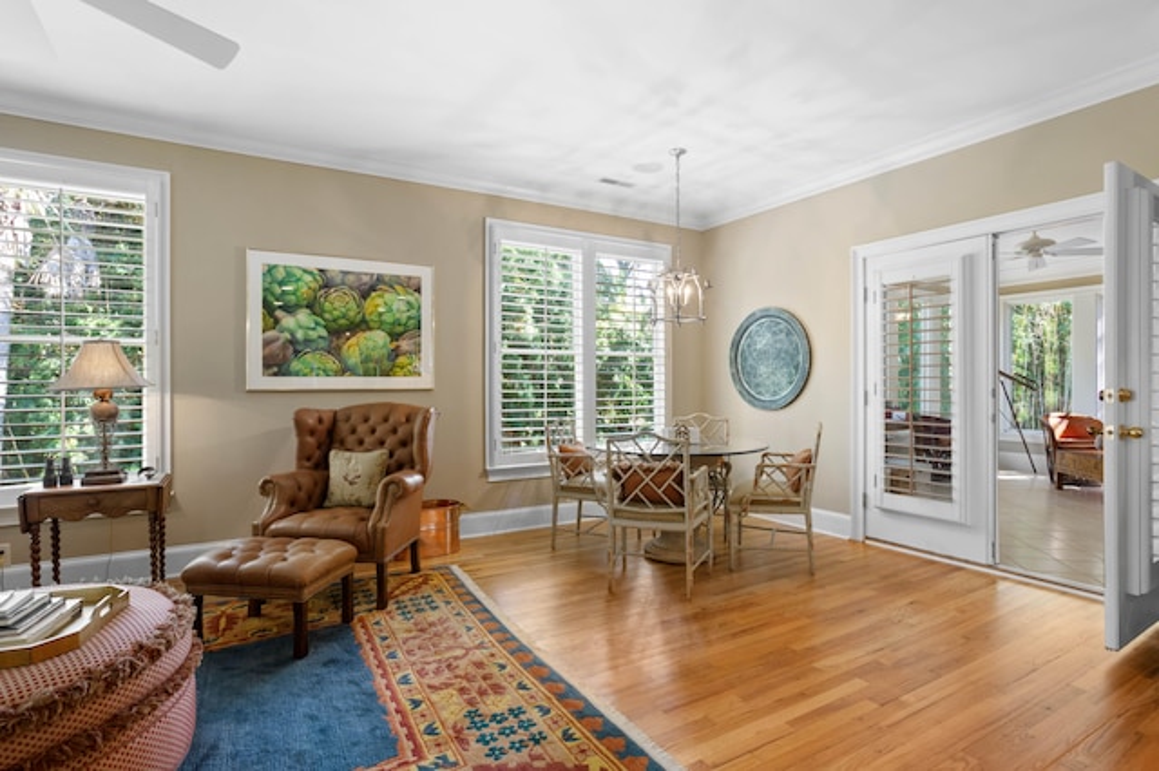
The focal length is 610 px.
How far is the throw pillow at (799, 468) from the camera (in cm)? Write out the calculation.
Edge pixels: (808, 447), (793, 493)
Physical size ≈ 31.9 cm
Size in pixels = √((808 - 793)² + (493 - 447)²) = 48 px
Depth = focal length × physical size / size in pixels = 610 × 31.9 / 48 = 405.4 cm
